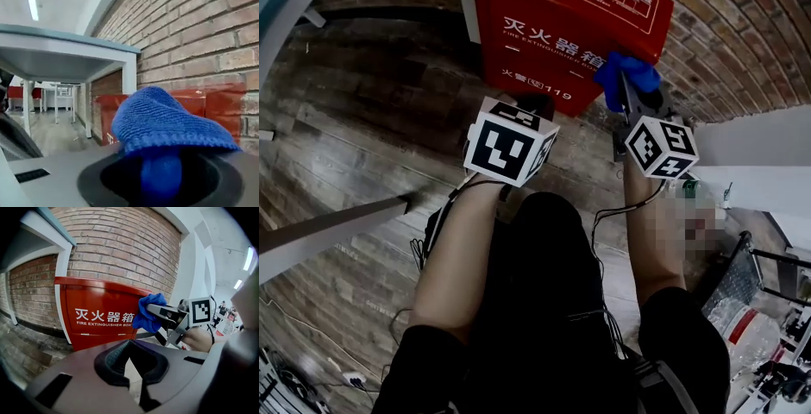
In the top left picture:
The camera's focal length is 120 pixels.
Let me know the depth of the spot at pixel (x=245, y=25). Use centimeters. ~17.0 cm
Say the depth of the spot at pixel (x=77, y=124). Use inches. ~90.5 in
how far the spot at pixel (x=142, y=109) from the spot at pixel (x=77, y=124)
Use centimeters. ~245.8 cm
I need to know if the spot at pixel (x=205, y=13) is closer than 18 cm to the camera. no
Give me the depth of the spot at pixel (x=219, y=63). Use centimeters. ~25.7 cm
